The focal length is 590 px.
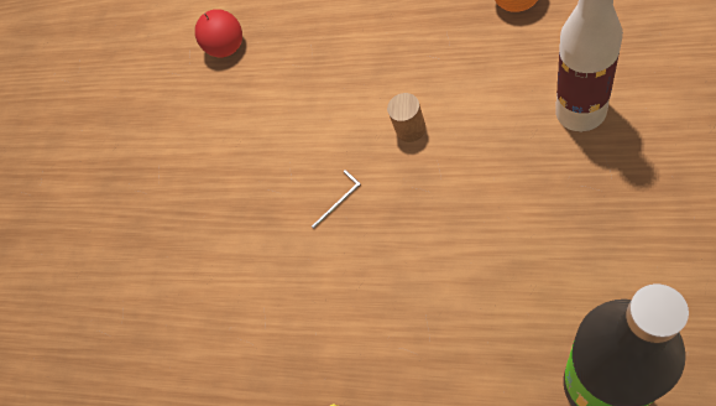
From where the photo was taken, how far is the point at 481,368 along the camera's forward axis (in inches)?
24.52

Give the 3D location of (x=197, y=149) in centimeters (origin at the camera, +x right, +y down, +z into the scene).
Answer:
(-22.5, -7.5, 85.0)

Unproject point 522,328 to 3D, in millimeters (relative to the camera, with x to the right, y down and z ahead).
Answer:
(178, 136, 629)

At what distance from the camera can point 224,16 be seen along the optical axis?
0.864 m

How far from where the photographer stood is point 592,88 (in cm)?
62.8

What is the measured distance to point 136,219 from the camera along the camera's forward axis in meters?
0.827

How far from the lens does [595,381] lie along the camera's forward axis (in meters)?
0.415

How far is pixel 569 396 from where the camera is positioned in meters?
0.564

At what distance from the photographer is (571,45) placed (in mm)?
588

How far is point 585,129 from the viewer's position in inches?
27.59

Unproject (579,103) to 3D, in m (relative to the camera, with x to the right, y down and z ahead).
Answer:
(0.247, -0.111, 0.656)

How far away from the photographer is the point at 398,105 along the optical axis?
72.9 centimetres
